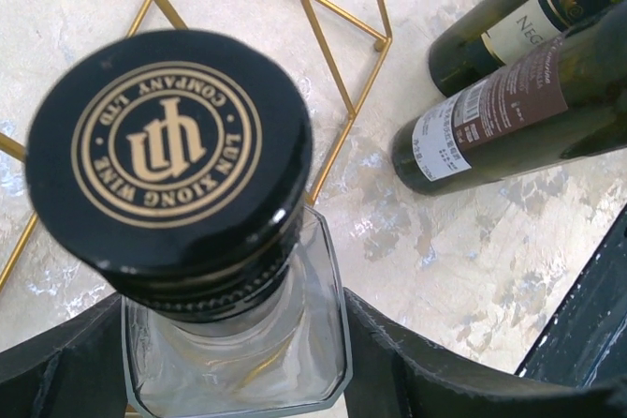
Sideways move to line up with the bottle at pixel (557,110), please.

6.7in right

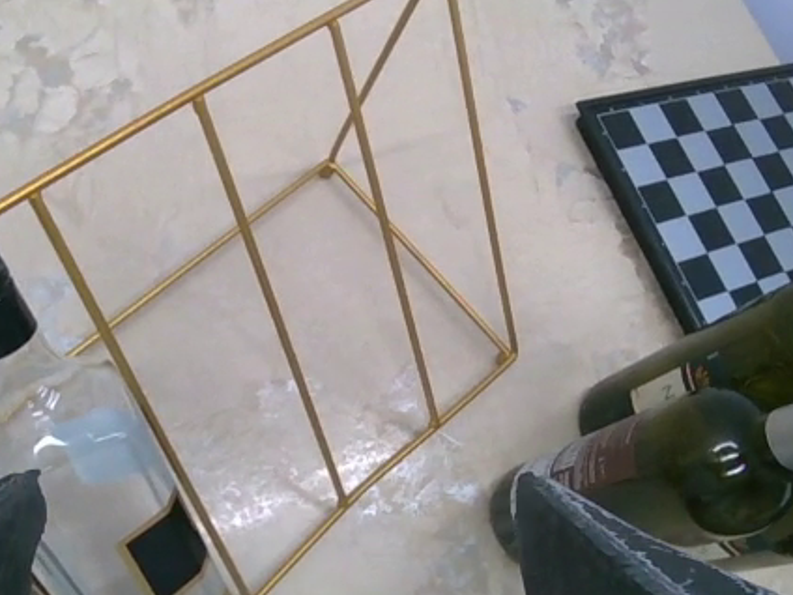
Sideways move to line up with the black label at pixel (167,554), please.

2.3in left

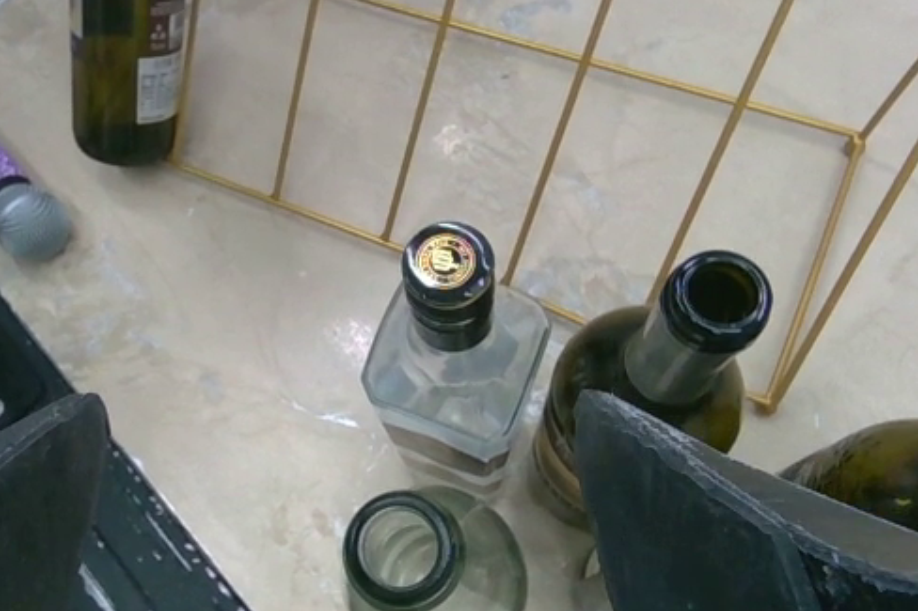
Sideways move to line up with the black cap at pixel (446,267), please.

1.3in right

